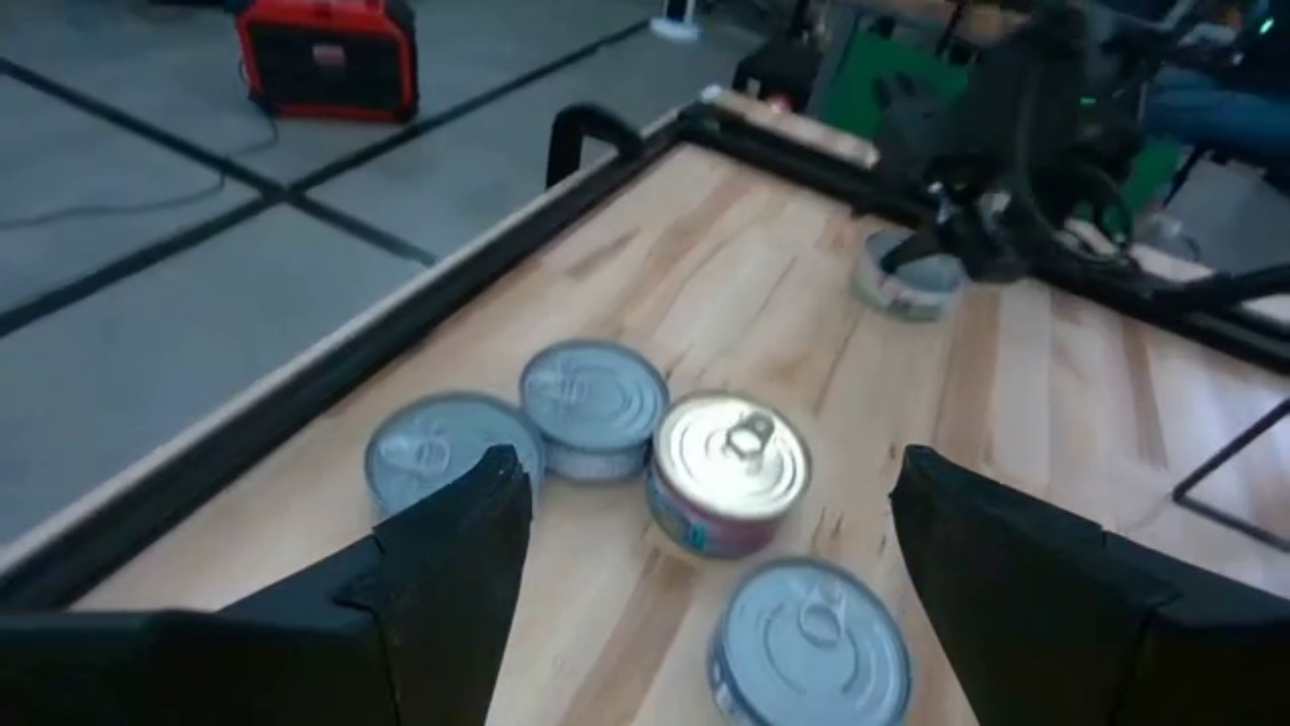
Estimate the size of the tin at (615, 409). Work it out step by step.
Actual size ≈ 8.2 cm
Endpoints: (523, 409), (666, 409)
Size in the image = 666 - 523 = 143 px
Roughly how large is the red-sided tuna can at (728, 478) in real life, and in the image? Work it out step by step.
Actual size ≈ 9.1 cm
Endpoints: (716, 555), (742, 398)
Size in the image = √((742 - 716)² + (555 - 398)²) = 159 px
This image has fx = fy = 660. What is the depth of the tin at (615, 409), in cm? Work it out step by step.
Distance = focal length × actual size / size in the image = 660 × 8.2 / 143 = 37.8 cm
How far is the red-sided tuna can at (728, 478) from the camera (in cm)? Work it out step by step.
Distance = focal length × actual size / size in the image = 660 × 9.1 / 159 = 37.8 cm
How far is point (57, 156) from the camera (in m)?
1.899
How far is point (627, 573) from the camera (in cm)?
33.4
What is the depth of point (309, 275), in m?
1.730
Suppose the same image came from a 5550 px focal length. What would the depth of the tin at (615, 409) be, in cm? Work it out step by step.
Distance = focal length × actual size / size in the image = 5550 × 8.2 / 143 = 318.3 cm
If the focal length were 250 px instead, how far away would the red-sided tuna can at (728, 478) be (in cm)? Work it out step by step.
Distance = focal length × actual size / size in the image = 250 × 9.1 / 159 = 14.3 cm
